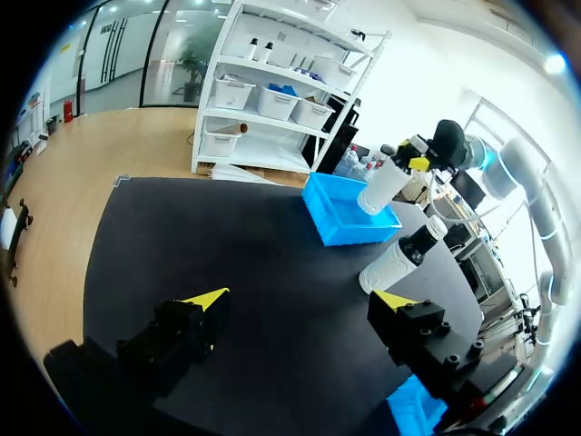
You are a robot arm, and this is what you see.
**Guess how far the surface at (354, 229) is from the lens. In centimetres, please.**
roughly 37.8 cm

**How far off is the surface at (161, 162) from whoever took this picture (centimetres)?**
roughly 135.4 cm

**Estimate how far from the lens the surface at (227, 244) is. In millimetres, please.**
roughly 310 mm

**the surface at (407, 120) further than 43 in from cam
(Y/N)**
Y

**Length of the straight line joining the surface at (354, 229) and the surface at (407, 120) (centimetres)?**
roughly 267.2 cm

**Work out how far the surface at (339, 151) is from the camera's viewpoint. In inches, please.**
roughly 72.7 in

